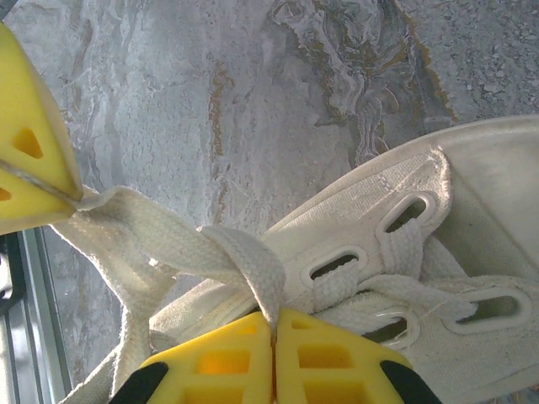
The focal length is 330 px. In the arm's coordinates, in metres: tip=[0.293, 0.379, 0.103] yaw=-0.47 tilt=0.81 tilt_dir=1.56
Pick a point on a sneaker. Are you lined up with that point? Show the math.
Sneaker: pixel (413, 254)
Spot straight below the gripper: (344, 309)
Error right in the picture ≈ 0.038 m
Error up in the picture ≈ 0.020 m
Picture right, in the arm's axes = (cos(yaw), sin(yaw)) = (cos(-0.47), sin(-0.47)) = (0.892, -0.453)
Picture up, in the arm's axes = (-sin(yaw), cos(yaw)) = (0.453, 0.892)
Move = error right × picture right + error up × picture up = 0.038 × (0.892, -0.453) + 0.020 × (0.453, 0.892) = (0.043, 0.001) m
Goal = tip + move = (0.293, 0.379) + (0.043, 0.001) = (0.336, 0.380) m
Distance to move = √(0.043² + 0.001²) = 0.043 m
Lined up (within 0.02 m)? 0.043 ≥ 0.02, so no
